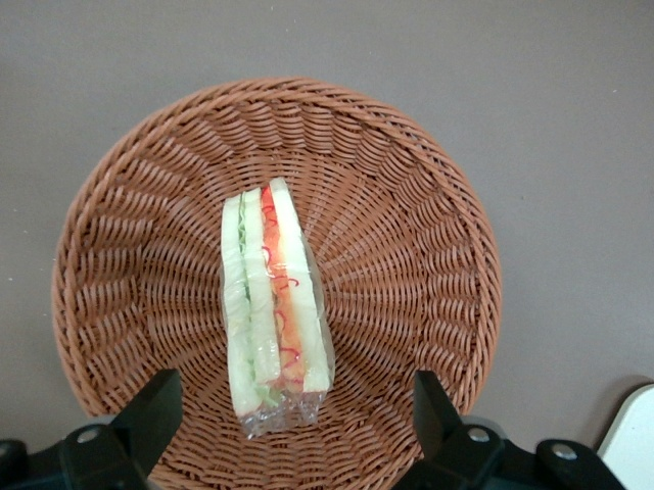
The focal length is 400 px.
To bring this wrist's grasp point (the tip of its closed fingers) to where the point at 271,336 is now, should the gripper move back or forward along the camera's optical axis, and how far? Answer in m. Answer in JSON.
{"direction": "forward", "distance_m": 0.039}

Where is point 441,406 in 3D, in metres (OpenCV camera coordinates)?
(0.034, 0.047, 0.120)

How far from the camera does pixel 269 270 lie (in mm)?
218

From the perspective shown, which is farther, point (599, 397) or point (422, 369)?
point (599, 397)

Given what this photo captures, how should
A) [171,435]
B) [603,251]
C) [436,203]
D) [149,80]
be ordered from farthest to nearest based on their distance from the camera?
1. [603,251]
2. [149,80]
3. [436,203]
4. [171,435]

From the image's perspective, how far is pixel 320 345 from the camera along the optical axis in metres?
0.204

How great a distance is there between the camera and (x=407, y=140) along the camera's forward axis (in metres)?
0.250

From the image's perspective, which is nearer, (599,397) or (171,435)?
(171,435)

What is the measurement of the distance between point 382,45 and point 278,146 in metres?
0.113

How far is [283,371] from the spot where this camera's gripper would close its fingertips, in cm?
3.5

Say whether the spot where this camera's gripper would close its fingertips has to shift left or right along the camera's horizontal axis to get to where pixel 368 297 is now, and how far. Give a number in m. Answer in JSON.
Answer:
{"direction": "right", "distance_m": 0.041}

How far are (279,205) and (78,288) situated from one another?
0.473 ft

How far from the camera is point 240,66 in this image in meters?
0.298

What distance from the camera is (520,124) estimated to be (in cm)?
31.3

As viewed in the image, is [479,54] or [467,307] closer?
[467,307]

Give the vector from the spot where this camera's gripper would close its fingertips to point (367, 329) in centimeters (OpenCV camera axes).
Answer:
(4.1, 0.8, 14.0)

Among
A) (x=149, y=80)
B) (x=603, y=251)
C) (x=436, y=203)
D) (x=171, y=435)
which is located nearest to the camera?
(x=171, y=435)

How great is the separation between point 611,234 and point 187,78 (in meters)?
0.360

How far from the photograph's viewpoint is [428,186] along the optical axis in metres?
0.265

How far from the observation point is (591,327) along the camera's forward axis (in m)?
0.330

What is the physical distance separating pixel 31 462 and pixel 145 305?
0.685ft

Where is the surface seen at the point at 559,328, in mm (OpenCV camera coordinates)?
(191, 65, 328)

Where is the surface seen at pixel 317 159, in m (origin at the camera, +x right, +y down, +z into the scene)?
(-0.009, -0.068, 0.296)

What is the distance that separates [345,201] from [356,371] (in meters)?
0.131

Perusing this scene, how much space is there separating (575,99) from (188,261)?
0.328 meters

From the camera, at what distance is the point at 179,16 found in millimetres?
293

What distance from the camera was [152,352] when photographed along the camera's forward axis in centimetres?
30.1
